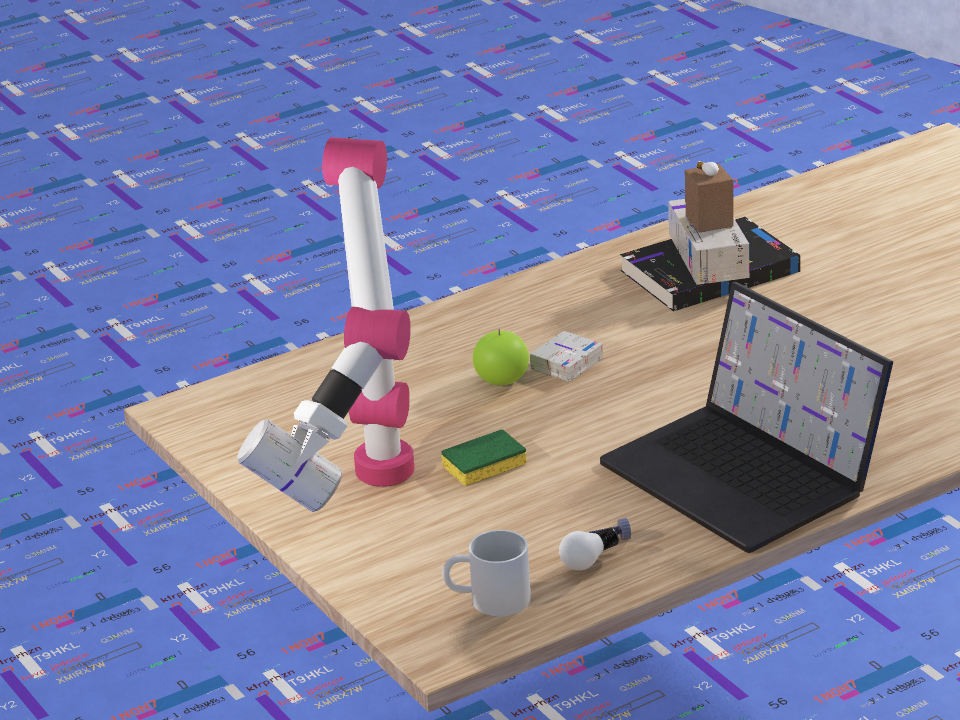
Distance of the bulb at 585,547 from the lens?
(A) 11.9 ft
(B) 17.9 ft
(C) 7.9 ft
A
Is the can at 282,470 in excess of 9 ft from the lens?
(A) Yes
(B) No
A
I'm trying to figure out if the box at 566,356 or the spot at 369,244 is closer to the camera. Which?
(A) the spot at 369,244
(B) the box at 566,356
A
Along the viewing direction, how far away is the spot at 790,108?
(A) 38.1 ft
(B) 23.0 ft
B
